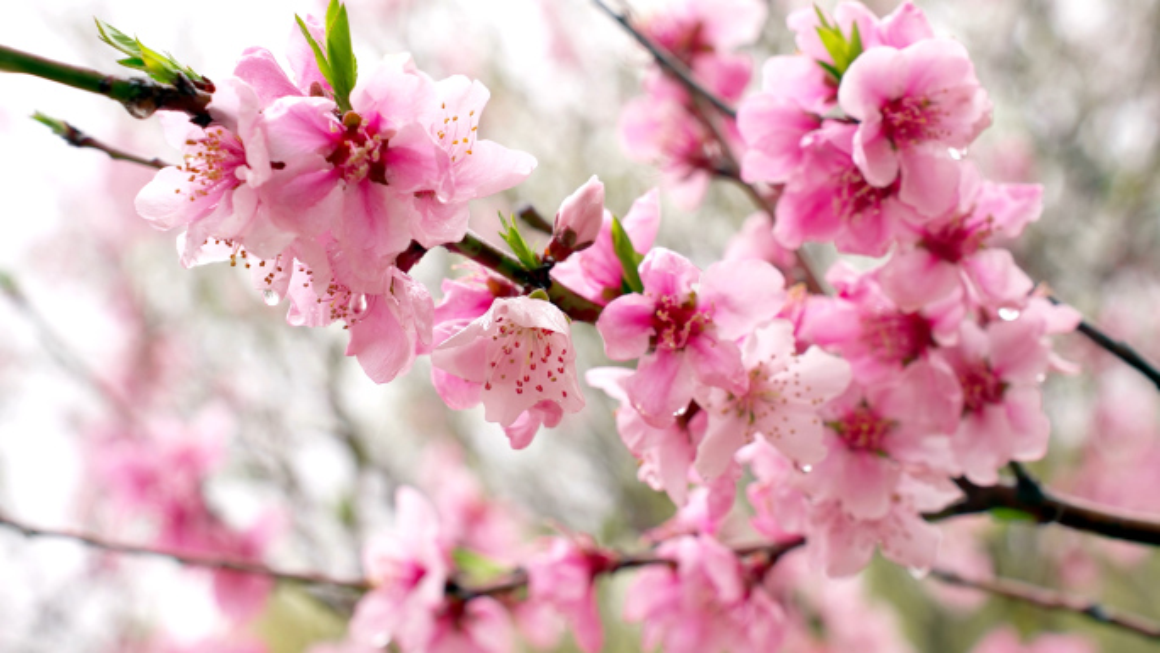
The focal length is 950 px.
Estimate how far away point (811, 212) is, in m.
0.23
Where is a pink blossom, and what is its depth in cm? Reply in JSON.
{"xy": [687, 328], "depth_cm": 19.7}
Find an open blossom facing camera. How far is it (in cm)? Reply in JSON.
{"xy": [516, 363], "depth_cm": 18.9}
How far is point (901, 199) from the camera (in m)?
0.22
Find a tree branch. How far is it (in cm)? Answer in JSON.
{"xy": [95, 145], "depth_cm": 18.9}
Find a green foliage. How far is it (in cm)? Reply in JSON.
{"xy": [145, 56], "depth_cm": 16.0}
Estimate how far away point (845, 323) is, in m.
0.23
